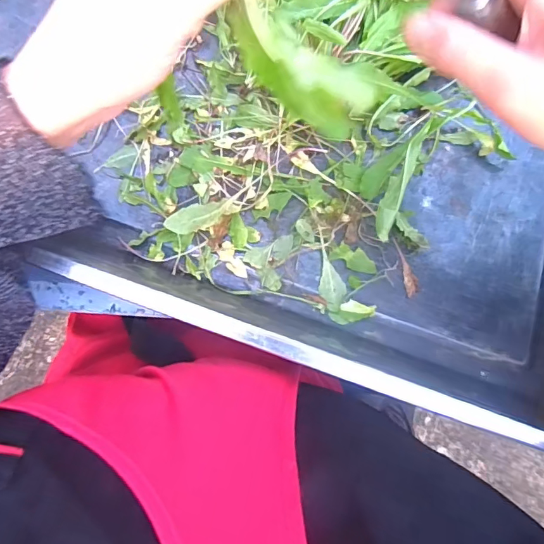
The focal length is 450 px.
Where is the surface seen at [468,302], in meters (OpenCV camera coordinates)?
(0.139, 0.017, 0.342)

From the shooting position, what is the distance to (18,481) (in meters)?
0.202

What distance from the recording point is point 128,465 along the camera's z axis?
8.75 inches

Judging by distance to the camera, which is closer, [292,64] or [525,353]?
[292,64]

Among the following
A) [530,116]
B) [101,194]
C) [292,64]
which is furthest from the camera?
[101,194]

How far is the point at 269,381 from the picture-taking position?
313mm

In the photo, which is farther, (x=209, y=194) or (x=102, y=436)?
(x=209, y=194)

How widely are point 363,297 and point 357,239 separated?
43 millimetres

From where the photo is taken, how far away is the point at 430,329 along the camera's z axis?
339mm

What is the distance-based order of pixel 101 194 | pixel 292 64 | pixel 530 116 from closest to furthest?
1. pixel 530 116
2. pixel 292 64
3. pixel 101 194

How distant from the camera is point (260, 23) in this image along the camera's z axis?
0.201 meters

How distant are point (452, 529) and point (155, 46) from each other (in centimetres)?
24.7

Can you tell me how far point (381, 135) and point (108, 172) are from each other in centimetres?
21.9

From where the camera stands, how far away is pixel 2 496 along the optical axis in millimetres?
195

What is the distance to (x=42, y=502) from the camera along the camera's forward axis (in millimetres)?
197

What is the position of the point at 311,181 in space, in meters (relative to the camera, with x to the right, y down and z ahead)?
(0.030, -0.073, 0.345)

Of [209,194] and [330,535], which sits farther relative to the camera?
[209,194]

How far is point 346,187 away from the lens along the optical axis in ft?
1.111

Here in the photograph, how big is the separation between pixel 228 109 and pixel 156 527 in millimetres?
275

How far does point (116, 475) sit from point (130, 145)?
0.766ft

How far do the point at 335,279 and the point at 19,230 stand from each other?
209mm

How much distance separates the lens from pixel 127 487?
8.34 inches

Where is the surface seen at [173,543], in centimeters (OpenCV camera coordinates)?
(-4.0, 10.3, 19.6)
